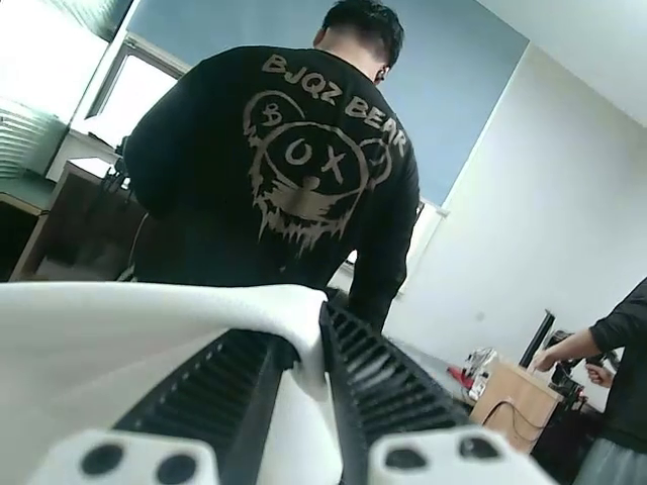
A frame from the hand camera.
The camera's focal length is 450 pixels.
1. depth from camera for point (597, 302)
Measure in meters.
Approx. 2.639 meters.
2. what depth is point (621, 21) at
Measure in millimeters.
Approx. 2005 millimeters.
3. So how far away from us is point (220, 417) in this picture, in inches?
Approx. 3.5 inches.
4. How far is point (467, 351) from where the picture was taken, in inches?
Approx. 97.9 inches.
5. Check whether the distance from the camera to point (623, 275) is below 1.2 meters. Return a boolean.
False
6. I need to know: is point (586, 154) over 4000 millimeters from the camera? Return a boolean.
False
